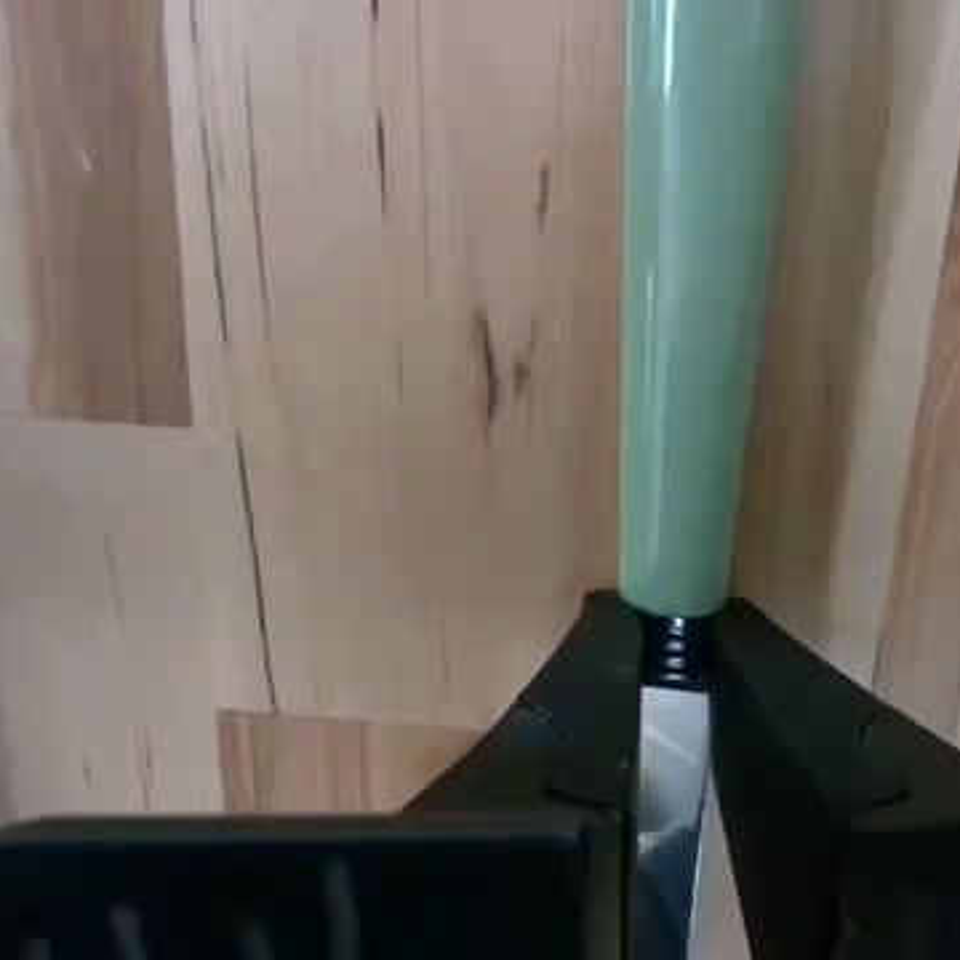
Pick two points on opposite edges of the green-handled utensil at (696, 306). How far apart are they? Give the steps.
Actual span ≈ 1.4 cm
Endpoints: (622, 305), (763, 308)
Span in pixels = √((763 − 622)² + (308 − 305)²) = 141 px
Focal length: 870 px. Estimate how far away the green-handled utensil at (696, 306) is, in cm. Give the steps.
Distance = focal length × actual span / span in pixels = 870 × 1.4 / 141 = 8.6 cm
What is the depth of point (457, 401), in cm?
9.4
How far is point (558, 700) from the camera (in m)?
0.075
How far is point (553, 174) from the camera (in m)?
0.086
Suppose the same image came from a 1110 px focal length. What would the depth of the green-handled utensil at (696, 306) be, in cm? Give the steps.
Distance = focal length × actual span / span in pixels = 1110 × 1.4 / 141 = 11.0 cm
